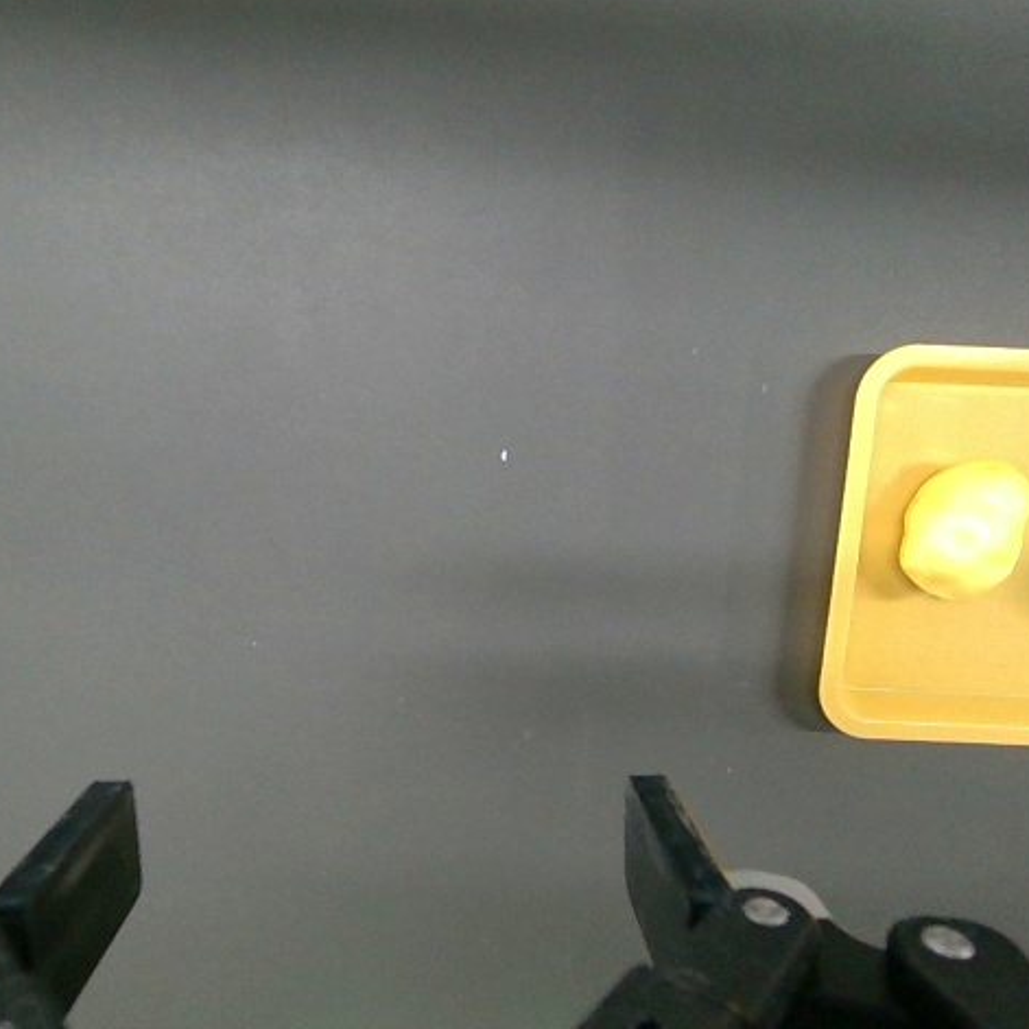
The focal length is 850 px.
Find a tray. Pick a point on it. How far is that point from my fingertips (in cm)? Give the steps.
Where the fingertips would meet: at (384, 834), depth: about 16.4 cm
Tray: at (1025, 663), depth: about 59.1 cm
Forward = object depth - fingertip depth = 59.1 - 16.4 = 42.7 cm
Right of the fingertips: about 42.5 cm
Down from the fingertips: about 4.3 cm
Straight-line distance = sqrt(forward^2 + right^2 + down^2) = sqrt(42.7^2 + 42.5^2 + 4.3^2) = 60.4 cm
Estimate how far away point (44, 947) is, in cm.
11.6
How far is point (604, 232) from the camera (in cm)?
54.7
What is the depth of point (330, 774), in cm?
61.8
